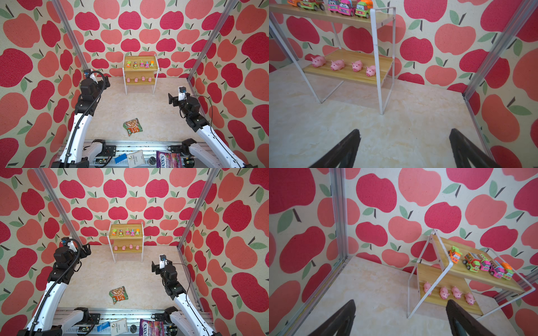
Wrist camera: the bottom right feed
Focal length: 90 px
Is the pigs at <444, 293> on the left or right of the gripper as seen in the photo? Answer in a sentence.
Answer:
From the hand's current position, the pigs at <444, 293> is to the right.
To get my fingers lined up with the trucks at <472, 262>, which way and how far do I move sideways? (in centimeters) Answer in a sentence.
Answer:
The arm's lateral step to align the jaws with the trucks at <472, 262> is 22.3 centimeters to the right.
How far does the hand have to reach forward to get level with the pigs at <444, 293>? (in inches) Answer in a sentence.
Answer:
The forward distance from the fingertips along the approach axis to the pigs at <444, 293> is 8.3 inches.
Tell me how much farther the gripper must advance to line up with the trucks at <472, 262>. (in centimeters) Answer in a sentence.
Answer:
Counting only the direction the gripper points, the trucks at <472, 262> is ahead of the jaw tips by 17.9 centimeters.
